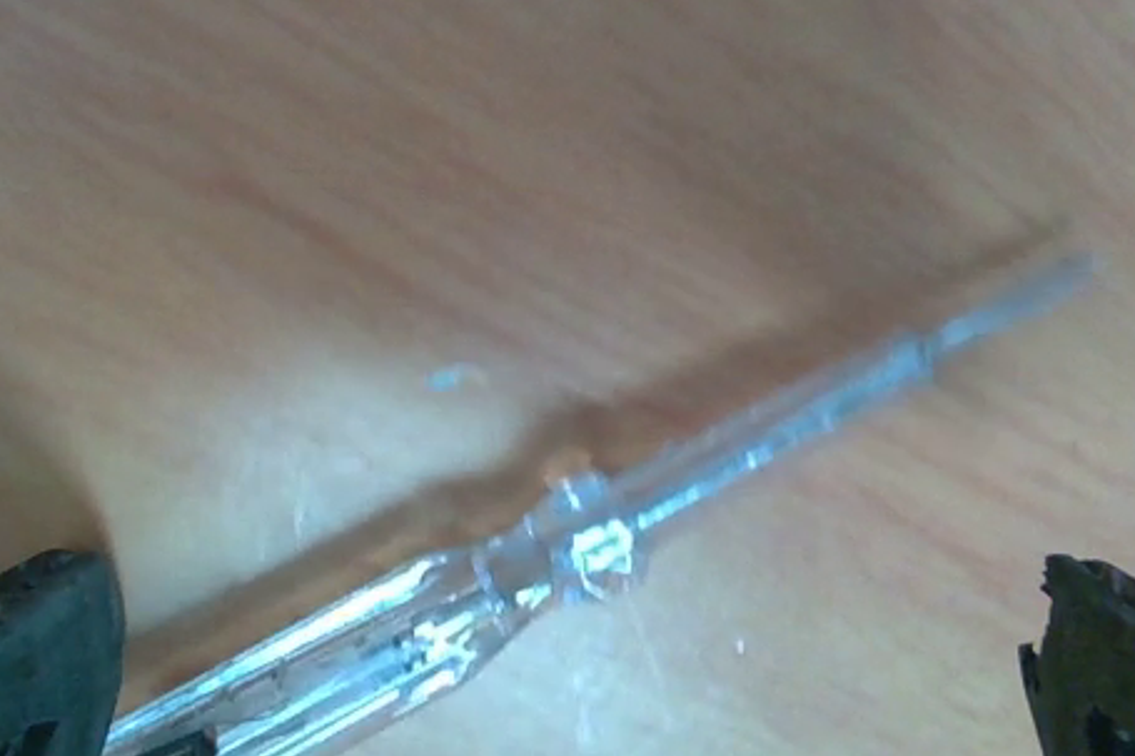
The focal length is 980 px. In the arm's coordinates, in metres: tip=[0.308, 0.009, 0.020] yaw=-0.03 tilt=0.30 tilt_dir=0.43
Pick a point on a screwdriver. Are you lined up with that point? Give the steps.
Screwdriver: at (405, 639)
Where the gripper would land: (543, 540)
Error right in the image ≈ -0.016 m
Error up in the image ≈ -0.009 m
Image right, in the arm's axes = (cos(yaw), sin(yaw)) = (cos(-0.03), sin(-0.03)) = (1.000, -0.030)
Image up, in the arm's axes = (-sin(yaw), cos(yaw)) = (0.030, 1.000)
Move = error right × image right + error up × image up = -0.016 × (1.000, -0.030) + (-0.009) × (0.030, 1.000) = (-0.016, -0.009) m
Target = tip + move = (0.308, 0.009) + (-0.016, -0.009) = (0.292, 0.000) m
Length of the move = √((-0.016)² + (-0.009)²) = 0.018 m
Lined up (within 0.02 m)? 0.018 < 0.02, so yes
